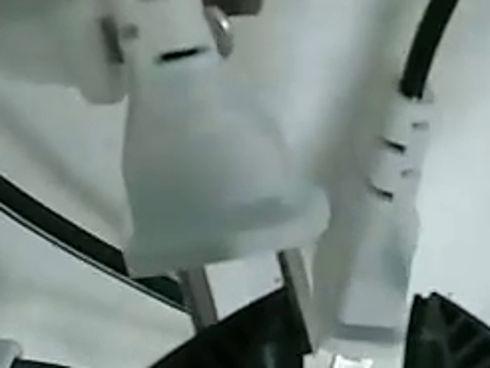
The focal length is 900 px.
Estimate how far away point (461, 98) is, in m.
0.128
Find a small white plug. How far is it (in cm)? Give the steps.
Location: (365, 253)
Edge pixels: (351, 359), (382, 126)
Apparent size = √((382 - 351)² + (359 - 126)²) = 235 px
Actual size ≈ 3.5 cm
Distance from the camera = focal length · actual size / apparent size = 900 · 3.5 / 235 = 13.4 cm
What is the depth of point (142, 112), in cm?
10.6
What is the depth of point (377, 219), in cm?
12.7
